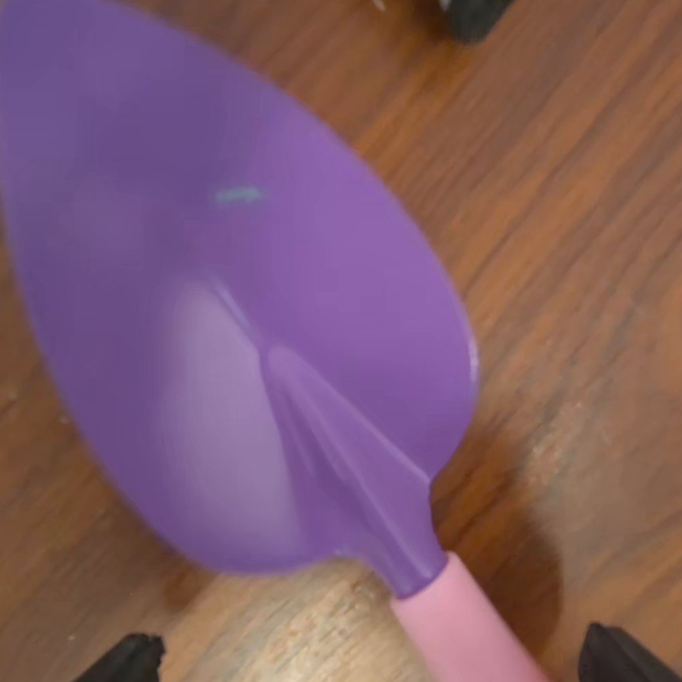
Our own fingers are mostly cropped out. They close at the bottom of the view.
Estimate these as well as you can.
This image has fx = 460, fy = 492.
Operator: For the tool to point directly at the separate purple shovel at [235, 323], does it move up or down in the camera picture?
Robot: Up
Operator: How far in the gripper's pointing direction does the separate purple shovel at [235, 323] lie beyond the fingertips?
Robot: 32 mm
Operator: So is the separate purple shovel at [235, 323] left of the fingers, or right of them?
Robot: Left
